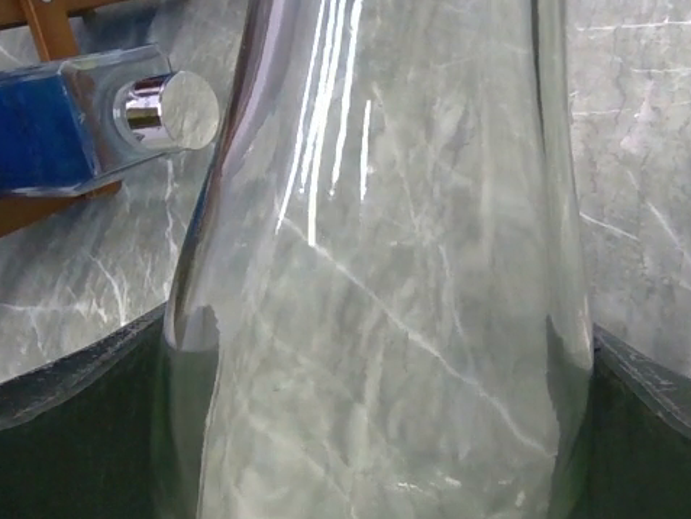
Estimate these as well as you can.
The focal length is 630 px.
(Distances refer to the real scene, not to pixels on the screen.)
What's the straight distance from the point at [6, 48] over to the point at [86, 254]? Round it.
Answer:
About 11 in
Is the point at [645, 332] or the point at [86, 254] the nearer one?
Answer:
The point at [645, 332]
Estimate the distance that separates the point at [406, 406] and the point at [5, 484]. Round it.
Answer:
About 2 in
What distance separates the point at [684, 280] from the camera? Round it.
Answer:
About 8 in
Depth reading at the point at [406, 406]? Round it.
Answer:
About 4 in
Is the point at [5, 212] nearer to the point the photo was taken from than the point at [6, 48]? (Y/N)
Answer:
Y
I'd like the distance from the camera to the point at [5, 484]. Round it.
Answer:
About 3 in
